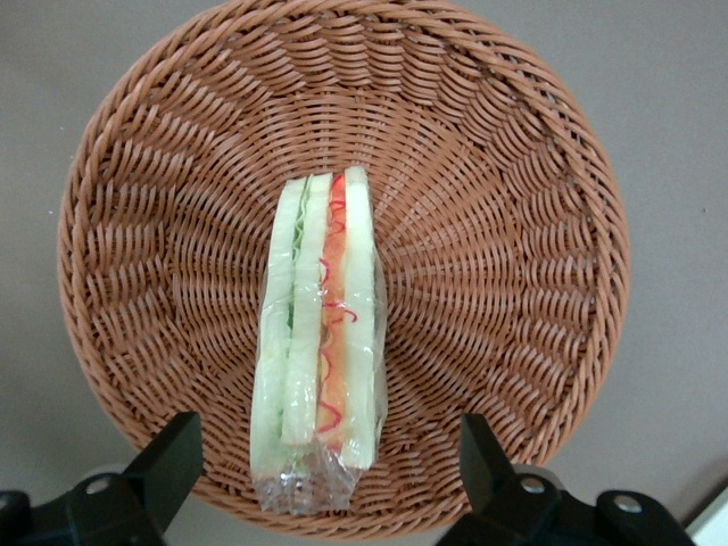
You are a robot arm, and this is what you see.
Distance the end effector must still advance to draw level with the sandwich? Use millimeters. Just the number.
26
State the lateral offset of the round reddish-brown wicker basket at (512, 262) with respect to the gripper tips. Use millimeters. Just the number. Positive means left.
-98
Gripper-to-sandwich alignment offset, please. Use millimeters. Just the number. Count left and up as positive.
5, 27
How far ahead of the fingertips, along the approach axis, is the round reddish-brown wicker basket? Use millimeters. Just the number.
102
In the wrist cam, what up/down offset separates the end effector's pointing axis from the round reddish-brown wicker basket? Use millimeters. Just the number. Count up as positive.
46
